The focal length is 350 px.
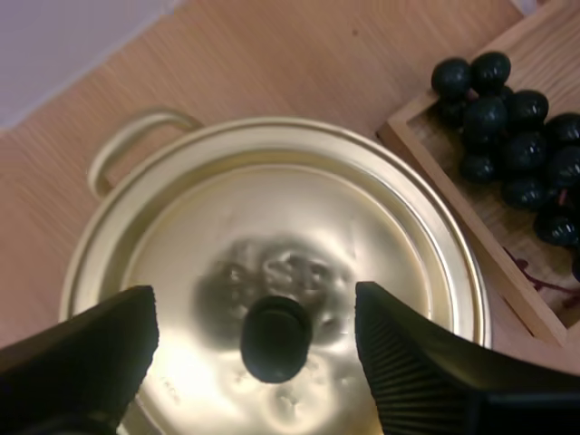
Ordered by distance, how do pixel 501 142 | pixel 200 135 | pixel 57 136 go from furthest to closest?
pixel 57 136, pixel 501 142, pixel 200 135

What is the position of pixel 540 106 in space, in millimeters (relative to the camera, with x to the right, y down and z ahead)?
(125, -57, 179)

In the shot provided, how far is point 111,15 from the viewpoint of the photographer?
0.228 meters

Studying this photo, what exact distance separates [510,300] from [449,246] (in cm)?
10.0

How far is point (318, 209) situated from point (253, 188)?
29 mm

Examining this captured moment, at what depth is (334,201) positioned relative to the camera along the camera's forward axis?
0.149m

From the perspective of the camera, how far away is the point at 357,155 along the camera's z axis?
0.147 metres

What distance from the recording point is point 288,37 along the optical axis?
9.04 inches

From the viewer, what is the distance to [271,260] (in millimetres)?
146

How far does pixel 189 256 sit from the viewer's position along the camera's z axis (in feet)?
0.481

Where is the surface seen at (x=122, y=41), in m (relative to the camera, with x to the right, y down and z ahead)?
(-0.114, -0.116, 0.230)

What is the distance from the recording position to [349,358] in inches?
5.69

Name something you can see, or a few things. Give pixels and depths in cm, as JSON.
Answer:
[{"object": "lid", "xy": [299, 208], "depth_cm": 14.8}]

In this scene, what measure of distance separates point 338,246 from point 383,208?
2.5 centimetres

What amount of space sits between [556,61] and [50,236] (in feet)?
1.108

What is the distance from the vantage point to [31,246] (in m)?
0.223

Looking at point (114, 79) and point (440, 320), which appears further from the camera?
point (114, 79)

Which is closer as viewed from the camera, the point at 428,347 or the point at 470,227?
the point at 428,347
